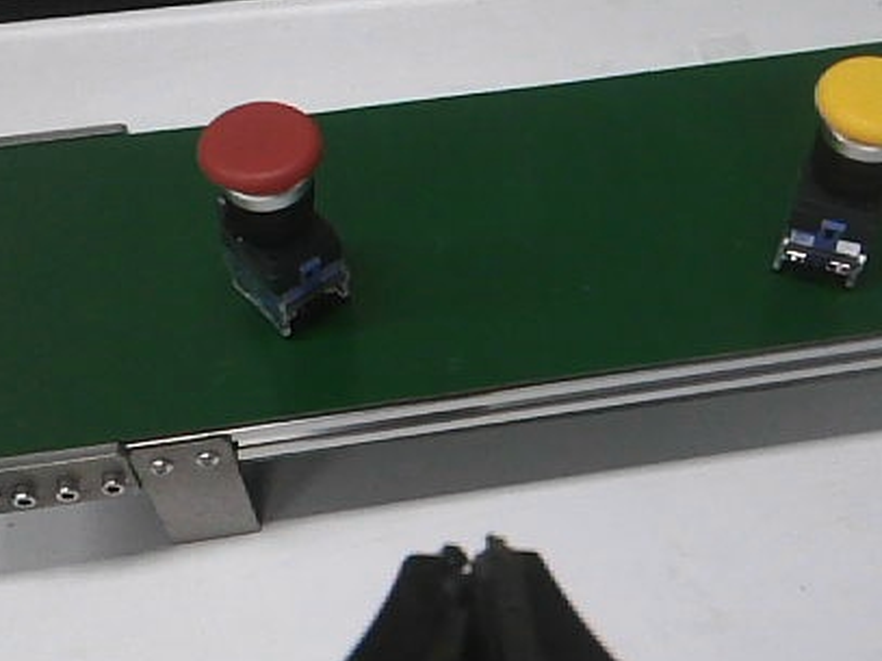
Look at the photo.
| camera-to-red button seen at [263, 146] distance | 0.34 m. |
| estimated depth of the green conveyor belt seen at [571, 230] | 0.41 m. |
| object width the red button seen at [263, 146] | 0.04 m. |
